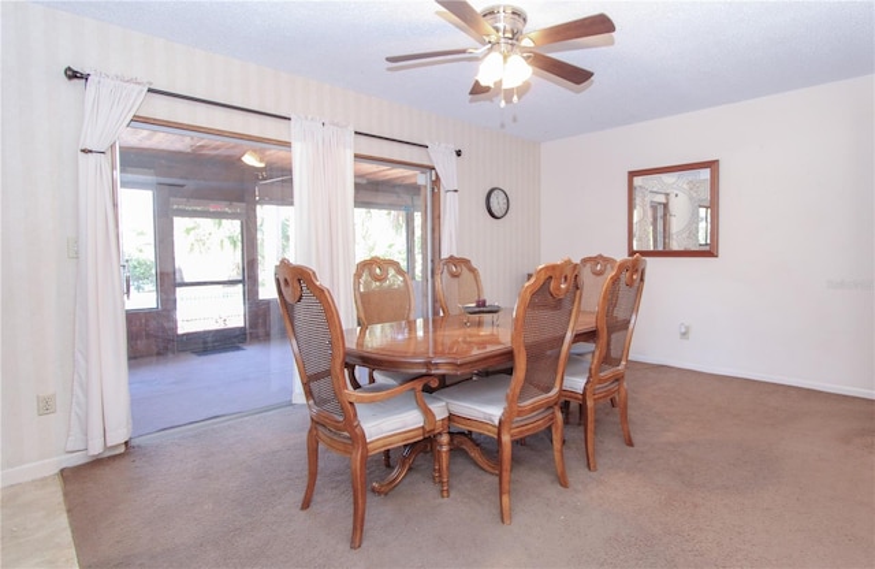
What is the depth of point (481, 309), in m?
2.83
